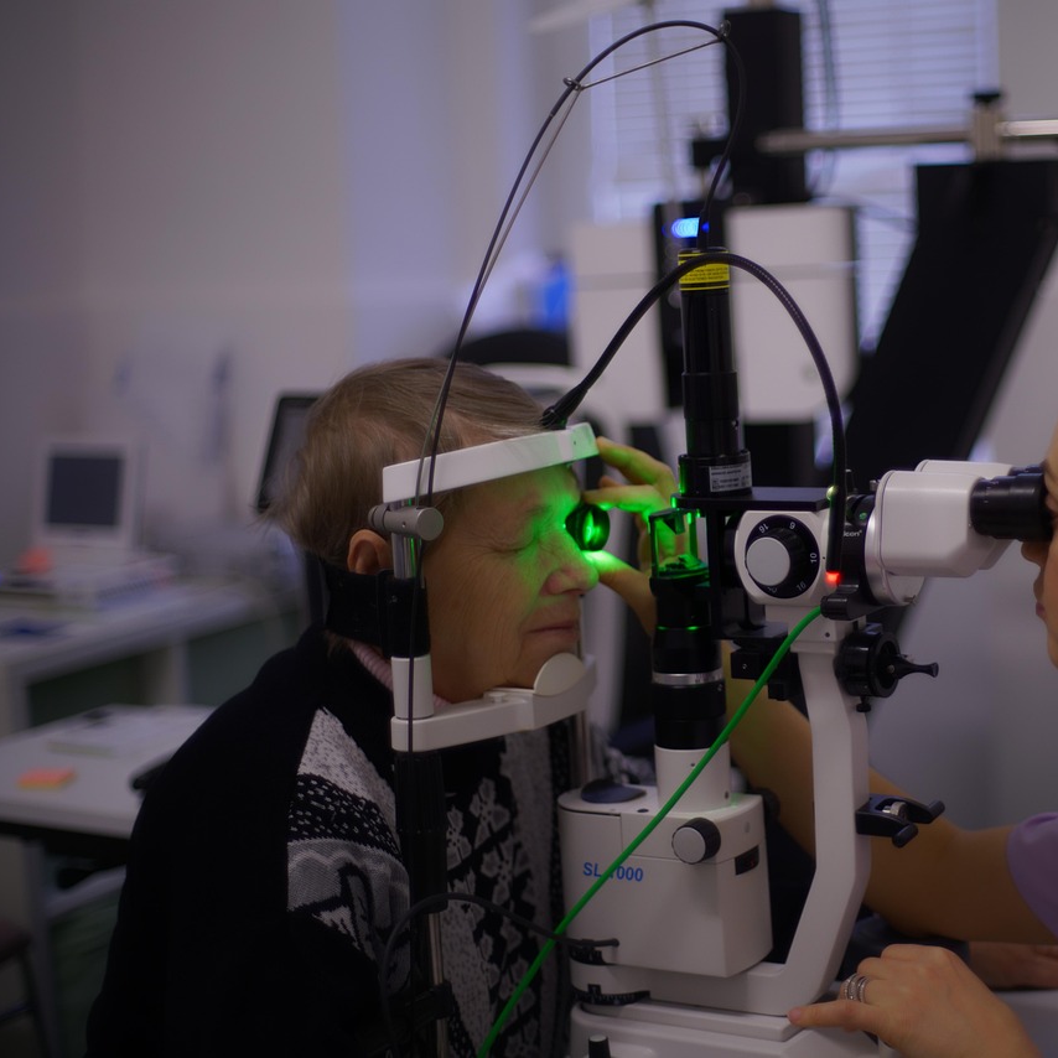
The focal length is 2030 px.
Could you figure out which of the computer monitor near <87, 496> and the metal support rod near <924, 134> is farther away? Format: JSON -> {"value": "computer monitor"}
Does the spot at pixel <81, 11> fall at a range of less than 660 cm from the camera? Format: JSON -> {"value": true}
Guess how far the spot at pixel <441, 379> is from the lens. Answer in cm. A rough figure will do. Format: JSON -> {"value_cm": 173}
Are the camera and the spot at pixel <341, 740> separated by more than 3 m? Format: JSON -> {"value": false}
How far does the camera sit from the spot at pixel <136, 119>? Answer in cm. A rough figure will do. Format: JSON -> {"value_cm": 377}
